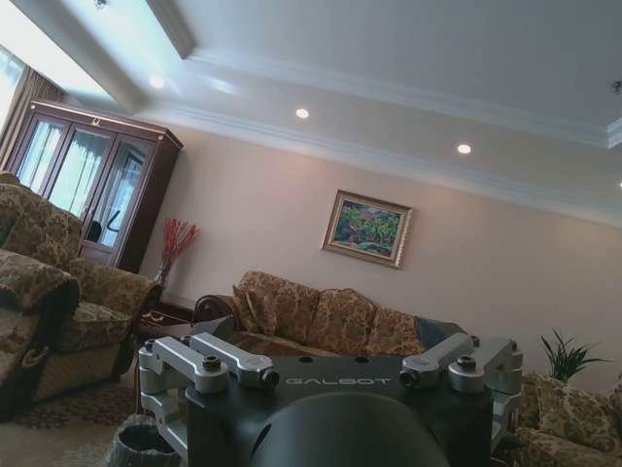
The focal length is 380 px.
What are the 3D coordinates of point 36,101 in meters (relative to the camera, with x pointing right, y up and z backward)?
(-2.791, 1.388, -3.894)

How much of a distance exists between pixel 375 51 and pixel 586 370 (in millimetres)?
3323

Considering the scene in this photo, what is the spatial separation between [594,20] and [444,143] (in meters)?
1.503

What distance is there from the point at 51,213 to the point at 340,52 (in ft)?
7.354

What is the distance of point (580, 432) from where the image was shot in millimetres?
2072

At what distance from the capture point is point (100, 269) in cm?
244.4

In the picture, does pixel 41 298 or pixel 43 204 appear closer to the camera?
pixel 41 298

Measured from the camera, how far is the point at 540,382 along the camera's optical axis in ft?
7.624

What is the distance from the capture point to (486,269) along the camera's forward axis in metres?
3.673

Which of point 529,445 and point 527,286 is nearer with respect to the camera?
point 529,445

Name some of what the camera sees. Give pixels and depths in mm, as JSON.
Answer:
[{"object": "trash bin", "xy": [141, 443], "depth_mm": 1252}]

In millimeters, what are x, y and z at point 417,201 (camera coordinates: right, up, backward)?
(1118, 345, -3848)

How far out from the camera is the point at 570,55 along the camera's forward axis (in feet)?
7.437

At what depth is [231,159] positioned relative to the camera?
4.079 meters

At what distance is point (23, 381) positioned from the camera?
1.603 m

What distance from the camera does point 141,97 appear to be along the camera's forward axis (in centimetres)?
428.0

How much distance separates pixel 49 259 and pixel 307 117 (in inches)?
98.12

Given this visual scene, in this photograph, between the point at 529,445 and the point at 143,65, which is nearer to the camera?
the point at 529,445
